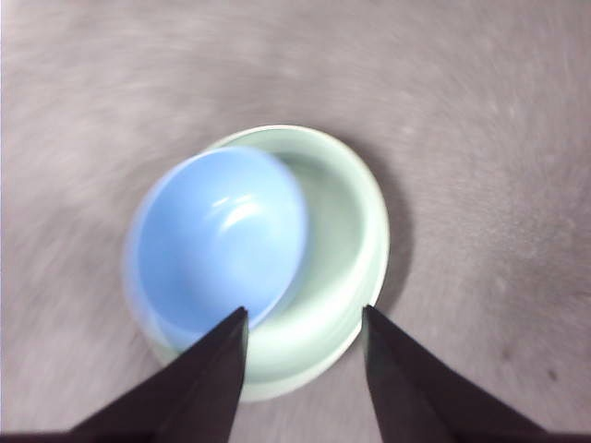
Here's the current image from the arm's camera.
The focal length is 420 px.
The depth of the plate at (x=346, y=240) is 29.2 cm.
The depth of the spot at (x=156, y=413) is 7.1 cm.
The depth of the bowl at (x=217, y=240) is 33.0 cm.
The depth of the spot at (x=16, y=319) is 40.5 cm.
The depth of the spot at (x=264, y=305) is 29.9 cm.
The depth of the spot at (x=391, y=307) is 27.2 cm.
